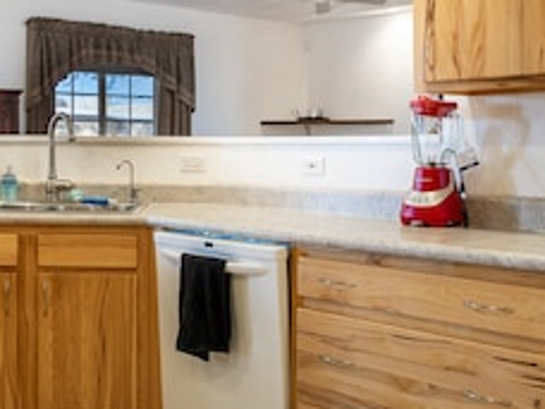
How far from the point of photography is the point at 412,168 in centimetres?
290

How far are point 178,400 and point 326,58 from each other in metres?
7.70

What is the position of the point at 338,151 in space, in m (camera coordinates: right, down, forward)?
(0.23, -0.20, 3.07)

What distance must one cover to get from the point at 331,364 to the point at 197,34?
7.19 m

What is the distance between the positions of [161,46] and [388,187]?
605 cm

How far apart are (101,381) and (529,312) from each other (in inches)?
61.0

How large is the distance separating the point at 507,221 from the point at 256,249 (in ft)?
2.52

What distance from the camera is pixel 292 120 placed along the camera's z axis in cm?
957

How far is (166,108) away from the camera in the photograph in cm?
872

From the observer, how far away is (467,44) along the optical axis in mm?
2422

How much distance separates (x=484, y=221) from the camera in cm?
270

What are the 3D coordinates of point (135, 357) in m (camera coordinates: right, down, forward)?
(-0.50, 0.55, 2.93)

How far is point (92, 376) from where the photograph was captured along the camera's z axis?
293 centimetres

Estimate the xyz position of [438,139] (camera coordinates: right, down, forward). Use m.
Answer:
(0.52, -0.21, 2.78)

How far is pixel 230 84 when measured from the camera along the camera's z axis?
373 inches

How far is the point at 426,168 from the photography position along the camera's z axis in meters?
2.66

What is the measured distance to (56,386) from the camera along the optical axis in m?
2.93
